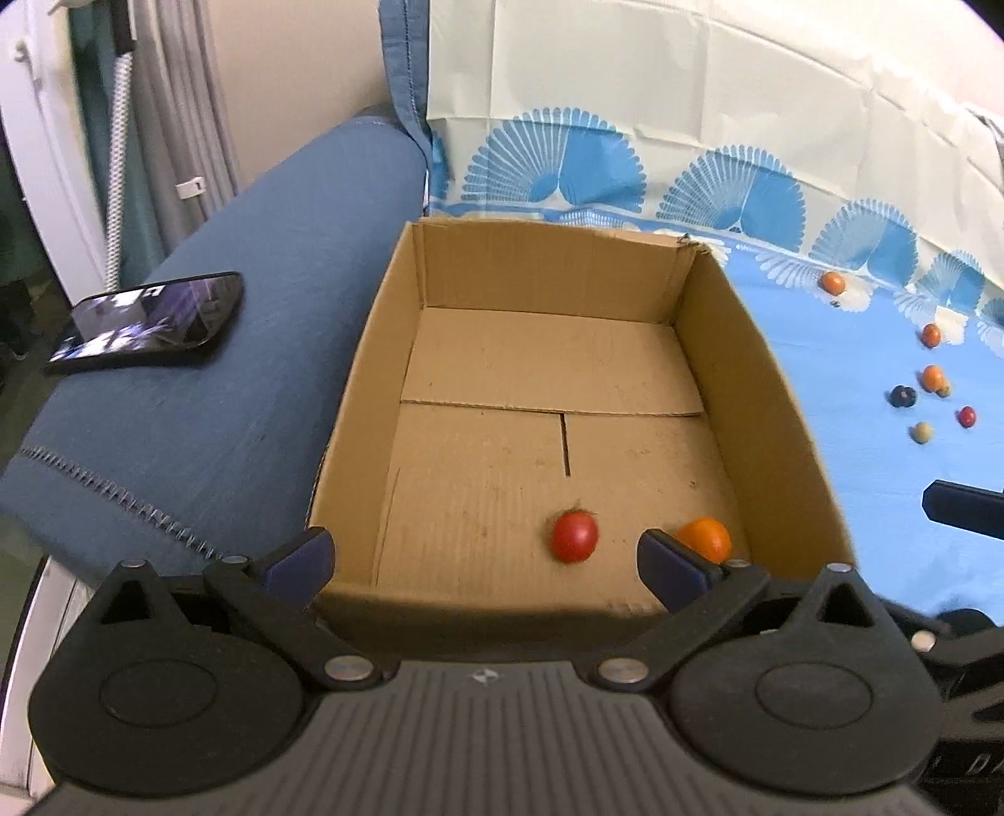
- Range to the phone (inches)? Answer in a sentence.
- The phone is at a depth of 9.2in.
- Which one is farther, camera-wise: the blue cloth near [221, 443] or the cardboard box? Answer in a sentence.
- Comparing how far the blue cloth near [221, 443] and the cardboard box are from the camera, the farther is the cardboard box.
- I want to know how far the red cherry tomato near [576, 531] is from the camera. Use inches. Answer in a sentence.
- In this image, the depth of the red cherry tomato near [576, 531] is roughly 11.5in.
- How wide does the hand have to open to take the red cherry tomato near [576, 531] (inches)? Answer in a sentence.
- From the image, the width of the red cherry tomato near [576, 531] is estimated at 1.2in.
